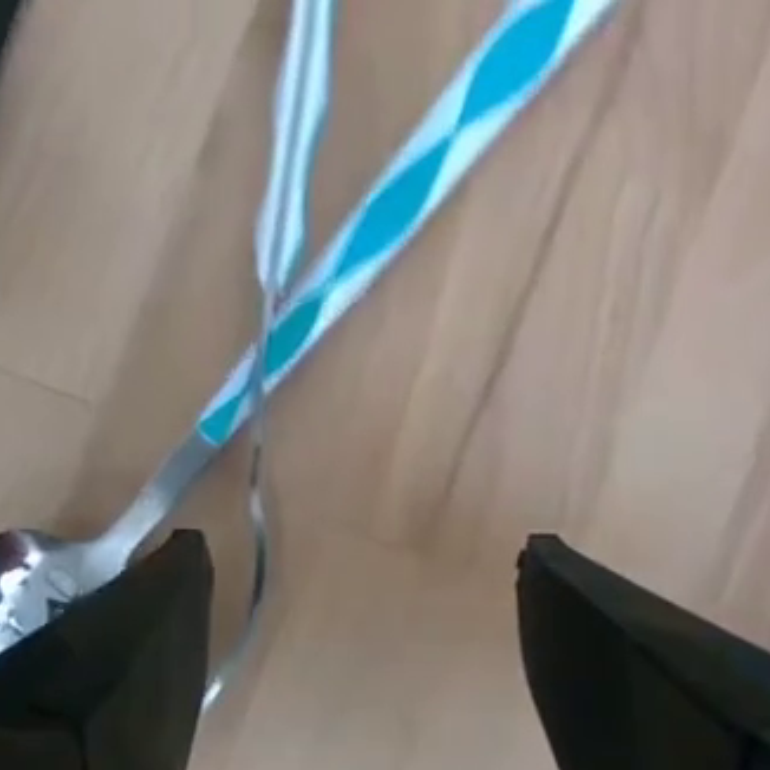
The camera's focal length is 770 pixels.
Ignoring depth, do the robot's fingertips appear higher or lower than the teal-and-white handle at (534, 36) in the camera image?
lower
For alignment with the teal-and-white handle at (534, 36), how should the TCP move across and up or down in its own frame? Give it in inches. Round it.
1 in right, 3 in up
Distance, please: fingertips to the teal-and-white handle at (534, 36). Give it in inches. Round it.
4 in
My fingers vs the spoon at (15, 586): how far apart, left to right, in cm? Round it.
6 cm left
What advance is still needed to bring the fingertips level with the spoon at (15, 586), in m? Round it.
0.02 m
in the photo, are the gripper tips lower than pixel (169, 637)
no
